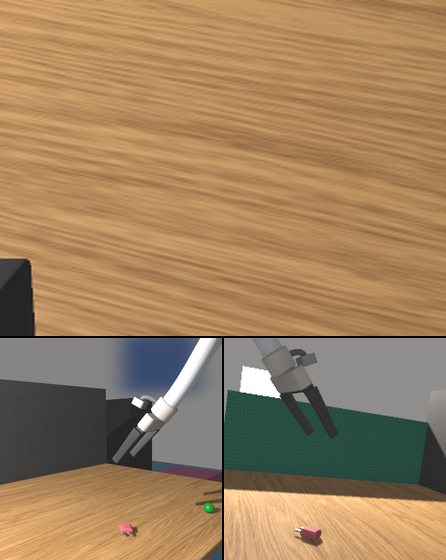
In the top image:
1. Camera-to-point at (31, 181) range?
around 45.5 cm
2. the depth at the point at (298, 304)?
around 41.7 cm
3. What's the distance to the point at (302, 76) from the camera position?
around 50.8 cm
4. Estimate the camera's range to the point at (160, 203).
around 45.0 cm
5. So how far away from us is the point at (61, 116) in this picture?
around 48.4 cm
